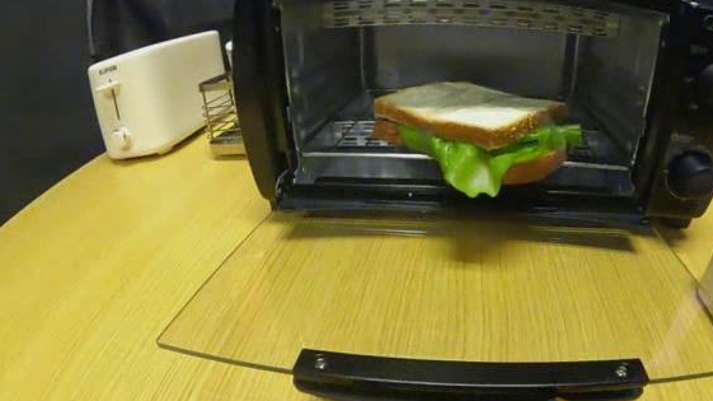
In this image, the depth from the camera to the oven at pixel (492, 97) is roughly 10.4 inches.
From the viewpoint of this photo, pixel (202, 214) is 13.0 inches away.
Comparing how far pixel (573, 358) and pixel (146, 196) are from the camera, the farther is pixel (146, 196).
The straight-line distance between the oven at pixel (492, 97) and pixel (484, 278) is 5.6 inches.
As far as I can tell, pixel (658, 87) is 7.1 inches from the camera.
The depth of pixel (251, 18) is 8.9 inches.
